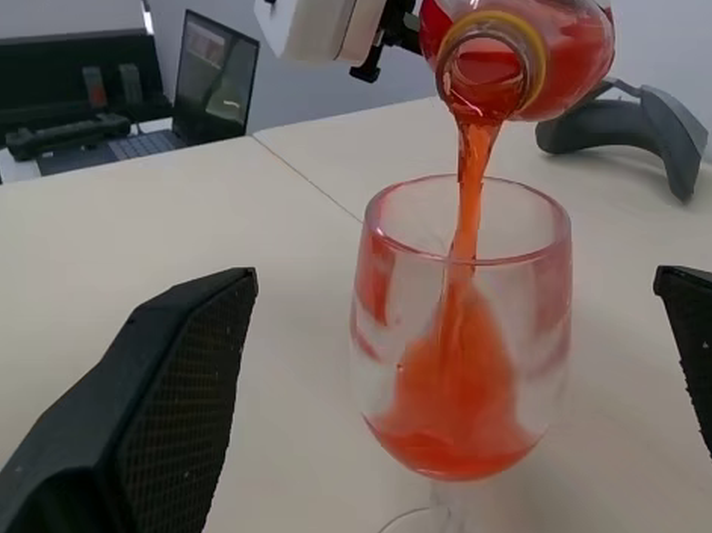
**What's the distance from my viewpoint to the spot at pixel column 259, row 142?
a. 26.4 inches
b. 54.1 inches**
a

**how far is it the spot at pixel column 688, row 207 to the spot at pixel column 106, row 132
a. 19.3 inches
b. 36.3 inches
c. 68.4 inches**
b

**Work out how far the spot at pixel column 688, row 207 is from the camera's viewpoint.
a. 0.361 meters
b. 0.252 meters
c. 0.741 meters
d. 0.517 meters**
d

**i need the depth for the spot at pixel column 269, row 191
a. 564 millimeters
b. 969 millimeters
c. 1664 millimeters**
a

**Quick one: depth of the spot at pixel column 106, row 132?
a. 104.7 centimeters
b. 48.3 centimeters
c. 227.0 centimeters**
a

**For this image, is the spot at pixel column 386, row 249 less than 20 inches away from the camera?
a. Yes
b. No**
a

